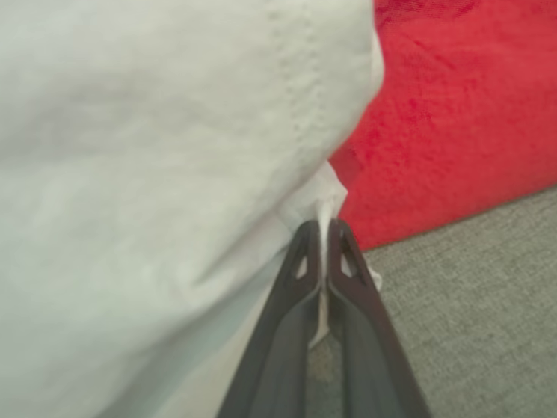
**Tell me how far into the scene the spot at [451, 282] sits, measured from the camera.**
That's 9.9 cm.

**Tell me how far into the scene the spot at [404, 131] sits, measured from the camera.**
That's 10.3 cm.

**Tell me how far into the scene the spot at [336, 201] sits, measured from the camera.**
That's 10.1 cm.

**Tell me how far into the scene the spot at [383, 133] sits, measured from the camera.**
That's 10.4 cm.

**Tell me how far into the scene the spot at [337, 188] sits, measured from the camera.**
That's 10.1 cm.

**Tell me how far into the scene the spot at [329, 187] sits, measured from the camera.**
That's 10.1 cm.

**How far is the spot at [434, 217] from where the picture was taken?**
Roughly 10.2 cm from the viewpoint.

